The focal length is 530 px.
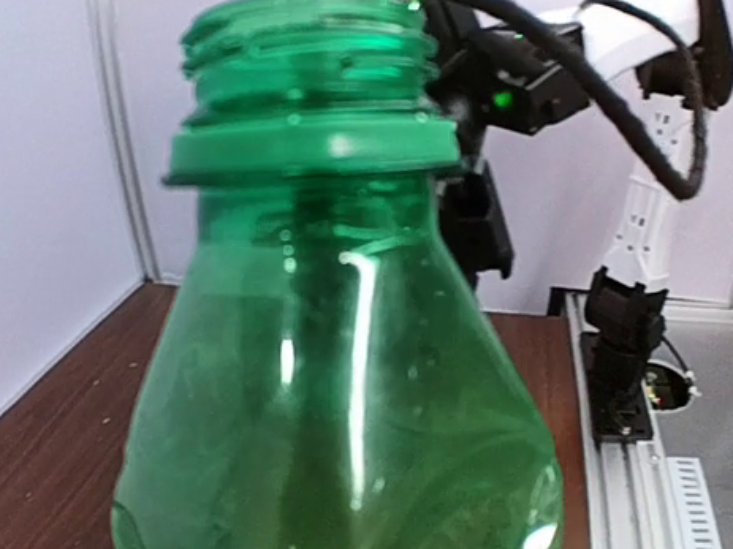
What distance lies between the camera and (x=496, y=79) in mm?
278

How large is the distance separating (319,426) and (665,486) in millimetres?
528

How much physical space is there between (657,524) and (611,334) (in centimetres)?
20.3

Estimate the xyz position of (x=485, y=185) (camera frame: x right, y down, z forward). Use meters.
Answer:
(0.048, -0.036, 0.209)

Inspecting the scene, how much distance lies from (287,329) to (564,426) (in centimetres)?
55.4

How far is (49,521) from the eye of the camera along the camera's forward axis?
0.43 meters

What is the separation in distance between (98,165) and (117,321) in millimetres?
262

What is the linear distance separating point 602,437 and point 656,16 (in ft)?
1.33

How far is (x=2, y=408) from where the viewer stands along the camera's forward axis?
58.8 centimetres

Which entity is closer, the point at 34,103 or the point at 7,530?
the point at 7,530

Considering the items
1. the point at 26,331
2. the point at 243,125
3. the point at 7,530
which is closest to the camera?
the point at 243,125

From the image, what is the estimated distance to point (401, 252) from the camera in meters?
0.06

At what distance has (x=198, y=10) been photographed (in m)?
0.70

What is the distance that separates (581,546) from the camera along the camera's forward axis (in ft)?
1.31

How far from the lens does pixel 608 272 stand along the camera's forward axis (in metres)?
0.52

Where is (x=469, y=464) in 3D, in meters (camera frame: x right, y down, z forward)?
(0.012, 0.021, 0.056)

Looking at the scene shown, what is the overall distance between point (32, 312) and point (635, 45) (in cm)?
78.9

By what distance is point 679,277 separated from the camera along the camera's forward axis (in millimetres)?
710

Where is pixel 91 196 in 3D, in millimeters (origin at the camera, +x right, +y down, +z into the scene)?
(-447, -126, 779)

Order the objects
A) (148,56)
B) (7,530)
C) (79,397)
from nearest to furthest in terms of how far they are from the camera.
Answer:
(7,530) → (79,397) → (148,56)

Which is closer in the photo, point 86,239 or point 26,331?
point 26,331

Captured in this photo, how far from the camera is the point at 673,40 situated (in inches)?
14.10

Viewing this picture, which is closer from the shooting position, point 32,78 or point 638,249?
point 638,249
